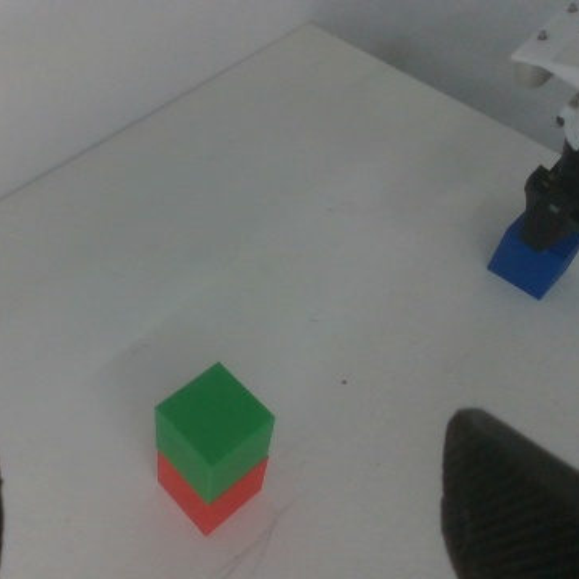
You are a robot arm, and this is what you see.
How much more forward travel do the fingers need to be level with the red cube at (195, 500)? 28.6 centimetres
To get my fingers lined up with the red cube at (195, 500), which way and how far do I move sideways? Left 0.8 centimetres
For the tool to point directly at the red cube at (195, 500), does it move up or down in the camera picture? Down
